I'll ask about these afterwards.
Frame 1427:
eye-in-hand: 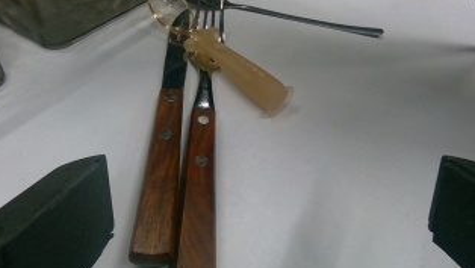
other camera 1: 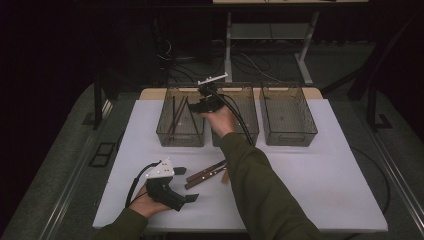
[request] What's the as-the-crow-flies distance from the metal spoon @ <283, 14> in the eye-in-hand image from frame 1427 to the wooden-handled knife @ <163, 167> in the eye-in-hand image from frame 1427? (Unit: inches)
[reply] 7.8 inches
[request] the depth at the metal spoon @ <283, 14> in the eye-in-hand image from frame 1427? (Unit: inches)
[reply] 11.3 inches
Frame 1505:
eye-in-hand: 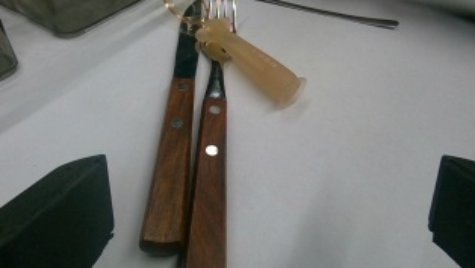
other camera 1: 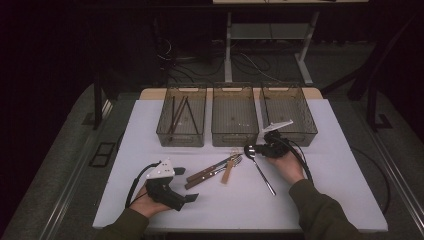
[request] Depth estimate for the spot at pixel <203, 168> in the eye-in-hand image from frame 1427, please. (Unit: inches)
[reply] 5.9 inches
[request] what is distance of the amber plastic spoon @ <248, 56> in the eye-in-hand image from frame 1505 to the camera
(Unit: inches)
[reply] 7.9 inches
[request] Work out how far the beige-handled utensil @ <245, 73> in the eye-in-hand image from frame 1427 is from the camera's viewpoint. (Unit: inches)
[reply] 7.8 inches
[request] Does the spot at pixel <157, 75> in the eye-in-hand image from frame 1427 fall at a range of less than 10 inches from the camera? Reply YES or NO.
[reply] YES
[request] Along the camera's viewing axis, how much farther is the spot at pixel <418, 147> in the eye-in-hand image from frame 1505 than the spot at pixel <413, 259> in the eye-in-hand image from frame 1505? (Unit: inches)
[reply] 1.9 inches
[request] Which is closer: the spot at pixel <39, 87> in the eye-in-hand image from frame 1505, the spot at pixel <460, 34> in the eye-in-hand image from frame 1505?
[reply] the spot at pixel <39, 87> in the eye-in-hand image from frame 1505
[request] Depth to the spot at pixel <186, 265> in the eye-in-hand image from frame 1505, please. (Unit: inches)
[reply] 4.5 inches
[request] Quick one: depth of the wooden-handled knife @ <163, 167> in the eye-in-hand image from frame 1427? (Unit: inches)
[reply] 5.7 inches
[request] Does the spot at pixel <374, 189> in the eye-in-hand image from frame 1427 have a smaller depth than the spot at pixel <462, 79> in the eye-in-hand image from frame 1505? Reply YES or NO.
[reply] YES
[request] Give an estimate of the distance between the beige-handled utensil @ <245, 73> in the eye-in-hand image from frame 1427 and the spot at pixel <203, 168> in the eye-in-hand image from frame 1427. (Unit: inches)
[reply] 2.9 inches
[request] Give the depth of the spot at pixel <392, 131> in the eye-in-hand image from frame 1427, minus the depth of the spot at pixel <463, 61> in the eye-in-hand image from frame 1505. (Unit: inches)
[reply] -2.2 inches
